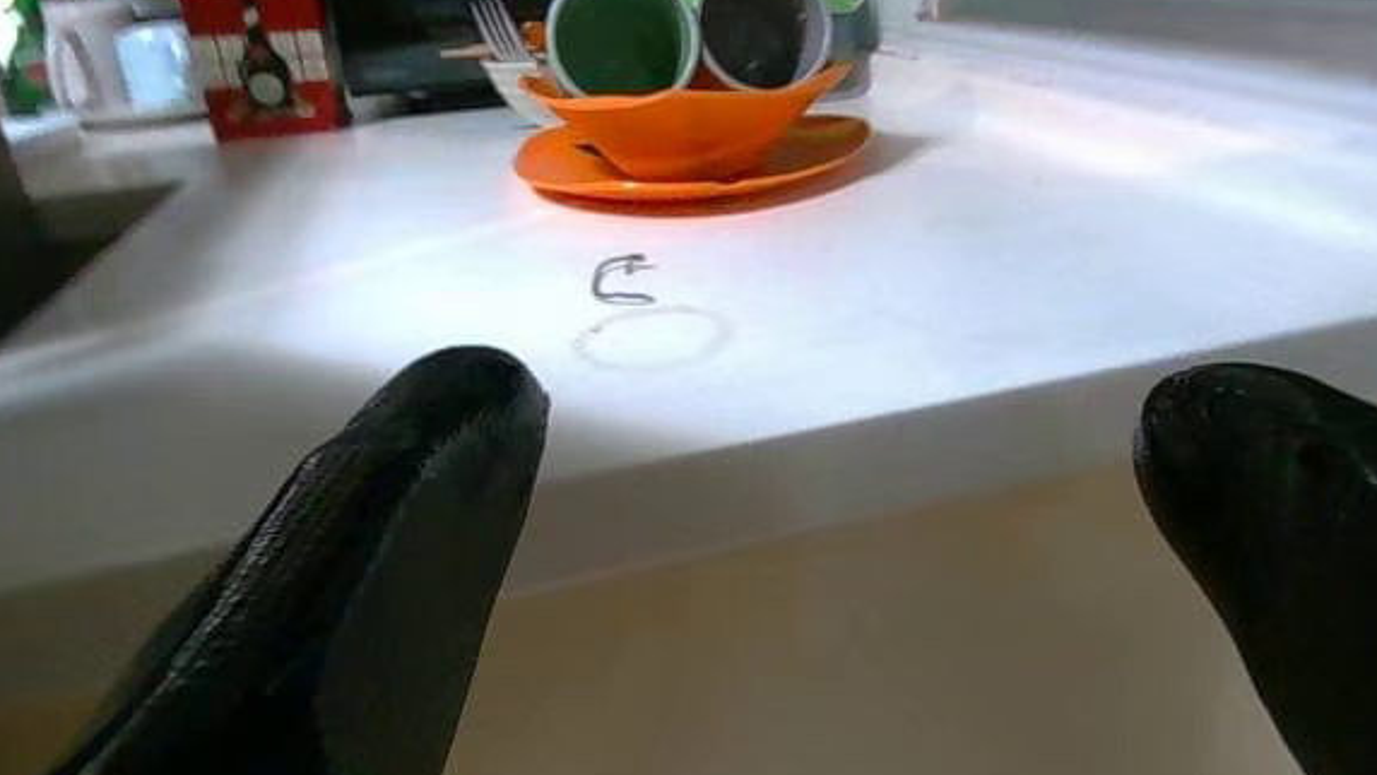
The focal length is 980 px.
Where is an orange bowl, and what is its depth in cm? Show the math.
Pixel: (677, 135)
Edge pixels: (685, 90), (689, 179)
Apparent span = √((689 − 685)² + (179 − 90)²) = 89 px
True span ≈ 4.7 cm
Distance = focal length × true span ÷ apparent span = 980 × 4.7 ÷ 89 = 51.8 cm
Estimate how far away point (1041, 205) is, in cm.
46.6
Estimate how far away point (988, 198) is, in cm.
48.3
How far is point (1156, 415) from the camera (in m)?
0.098
